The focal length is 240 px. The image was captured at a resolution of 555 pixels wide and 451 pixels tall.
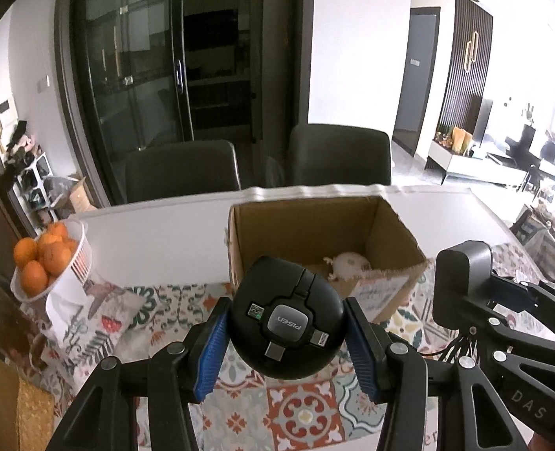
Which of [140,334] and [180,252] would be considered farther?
[180,252]

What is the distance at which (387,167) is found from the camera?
2.657ft

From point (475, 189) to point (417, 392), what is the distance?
3103 millimetres

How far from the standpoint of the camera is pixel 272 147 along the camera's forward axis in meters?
1.668

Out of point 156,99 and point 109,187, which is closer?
point 156,99

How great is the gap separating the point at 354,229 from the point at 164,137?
145.8 cm

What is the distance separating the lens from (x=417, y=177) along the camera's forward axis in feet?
7.690

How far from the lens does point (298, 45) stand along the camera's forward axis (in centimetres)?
108.7

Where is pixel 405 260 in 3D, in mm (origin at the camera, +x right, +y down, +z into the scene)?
(178, 47, 301)

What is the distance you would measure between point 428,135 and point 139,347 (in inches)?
124.29

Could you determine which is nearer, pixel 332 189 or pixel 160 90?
pixel 332 189

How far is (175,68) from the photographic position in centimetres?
110.4

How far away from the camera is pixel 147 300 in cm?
38.4

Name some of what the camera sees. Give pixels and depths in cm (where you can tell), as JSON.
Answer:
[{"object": "open cardboard box", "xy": [321, 226], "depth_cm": 38.3}, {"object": "round black cable reel", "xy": [288, 318]}, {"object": "patterned tissue cover", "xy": [93, 320], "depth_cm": 27.8}, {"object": "white table", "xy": [164, 234], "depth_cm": 52.1}, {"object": "patterned table runner", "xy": [290, 407], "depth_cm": 25.7}]

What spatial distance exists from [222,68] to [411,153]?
268.7 cm

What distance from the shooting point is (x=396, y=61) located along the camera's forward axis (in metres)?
1.105

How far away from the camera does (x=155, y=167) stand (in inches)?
25.39

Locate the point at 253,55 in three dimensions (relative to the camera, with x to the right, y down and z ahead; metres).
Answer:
(-0.163, -1.075, 1.250)
